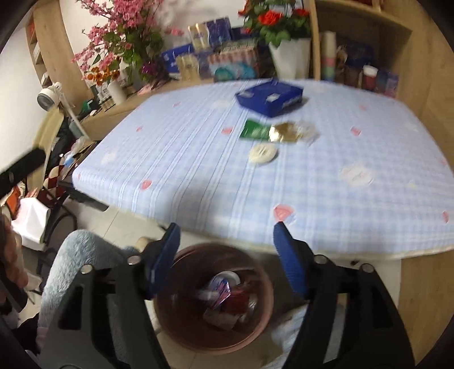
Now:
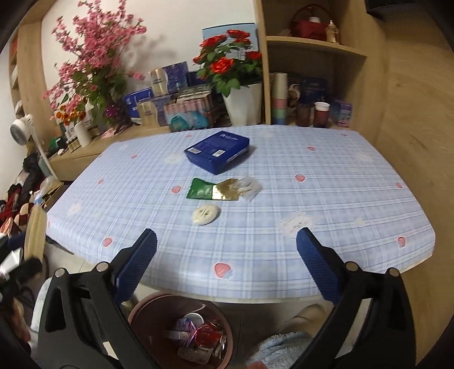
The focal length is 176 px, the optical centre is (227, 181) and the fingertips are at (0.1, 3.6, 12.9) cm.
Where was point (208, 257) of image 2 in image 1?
[267, 198]
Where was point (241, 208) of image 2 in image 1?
[301, 151]
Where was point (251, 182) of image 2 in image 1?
[309, 127]
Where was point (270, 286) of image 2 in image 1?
[332, 237]
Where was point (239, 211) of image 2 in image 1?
[299, 153]
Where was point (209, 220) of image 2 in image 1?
[267, 159]
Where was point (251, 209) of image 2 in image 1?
[311, 152]
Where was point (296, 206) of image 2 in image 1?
[355, 156]
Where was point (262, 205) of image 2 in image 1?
[322, 150]
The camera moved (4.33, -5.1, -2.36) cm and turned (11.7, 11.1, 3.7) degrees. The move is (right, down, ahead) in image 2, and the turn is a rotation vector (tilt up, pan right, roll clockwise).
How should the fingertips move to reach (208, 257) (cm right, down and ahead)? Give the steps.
In image 1: (267, 198)
Lens distortion: too large to triangulate
Depth by eye ≈ 26.7 cm
Right of the camera ≈ -3.0 cm
Down from the camera ≈ 12.4 cm
From the fingertips = (right, down, depth) - fingertips = (-3.0, 12.4, 26.7) - (0.1, 3.6, 12.9) = (-3.1, 8.8, 13.8) cm
Between the fingers? no
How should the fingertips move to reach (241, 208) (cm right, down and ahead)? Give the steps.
In image 1: (301, 151)
Lens distortion: too large to triangulate
Depth by eye ≈ 34.4 cm
Right of the camera = (x - centre x) · depth / focal length = (241 - 227) · 34.4 / 176 = 2.7 cm
Down from the camera = (y - centre y) · depth / focal length = (208 - 181) · 34.4 / 176 = 5.3 cm
From the fingertips = (right, down, depth) - fingertips = (2.7, 5.3, 34.4) - (0.1, 3.6, 12.9) = (2.6, 1.7, 21.5) cm
Between the fingers? no
